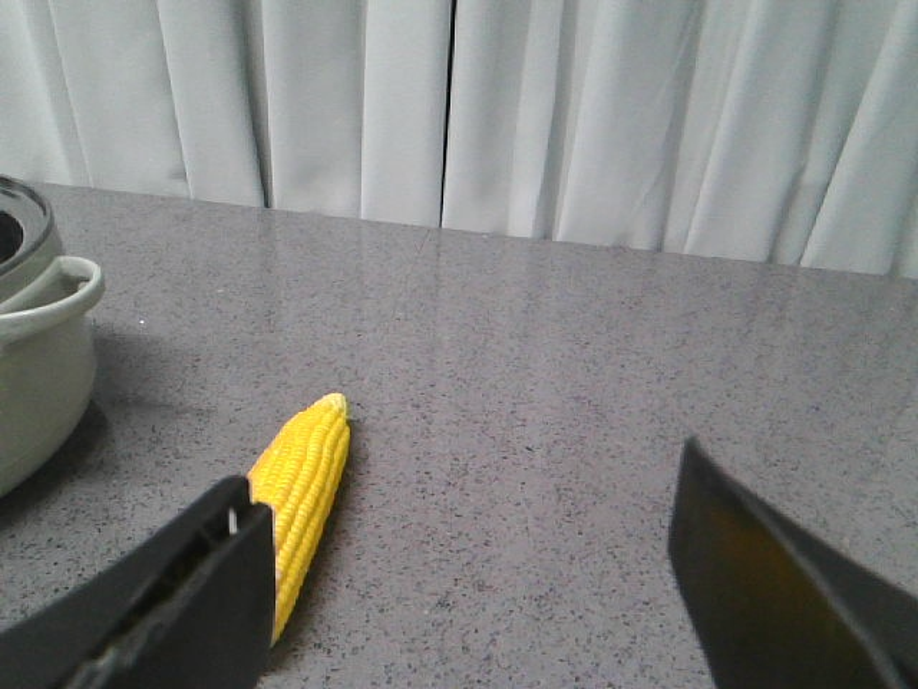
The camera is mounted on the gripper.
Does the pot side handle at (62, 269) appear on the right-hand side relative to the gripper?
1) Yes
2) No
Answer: 2
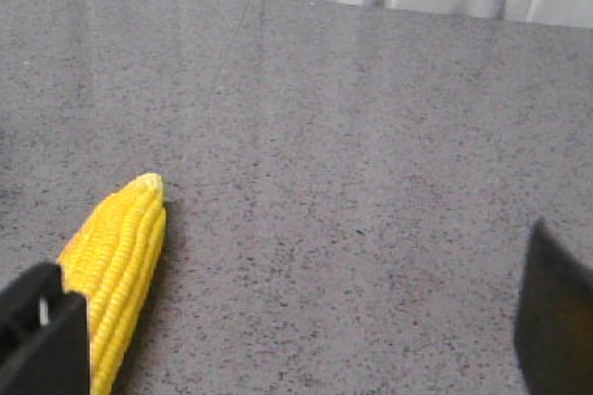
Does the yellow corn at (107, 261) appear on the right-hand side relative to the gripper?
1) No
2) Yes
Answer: 1
